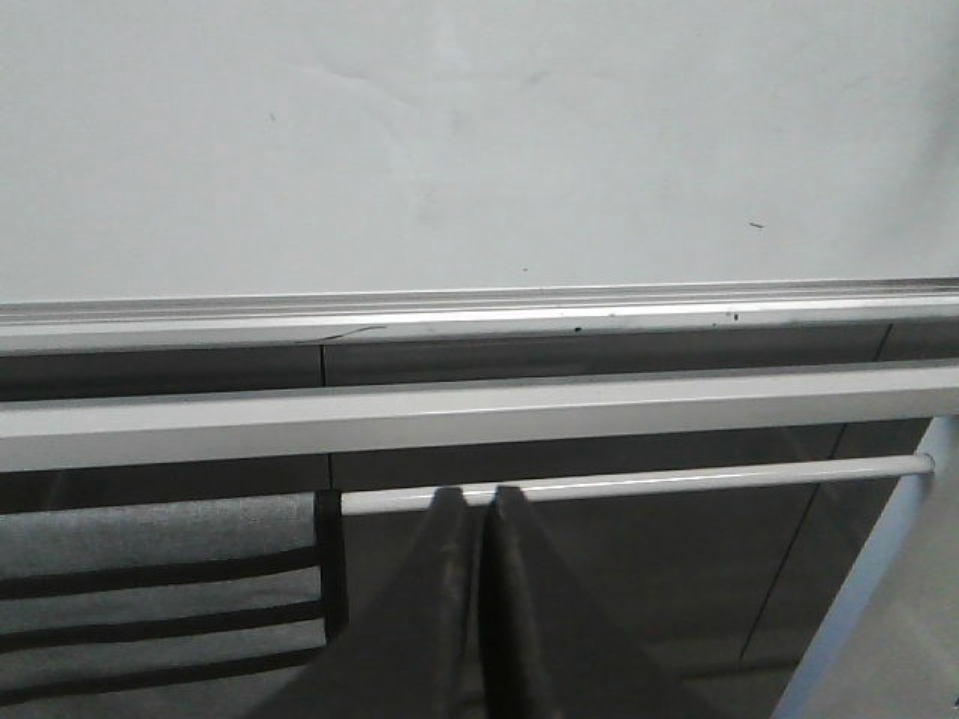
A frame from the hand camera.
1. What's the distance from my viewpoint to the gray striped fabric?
The range from the camera to the gray striped fabric is 0.342 metres.
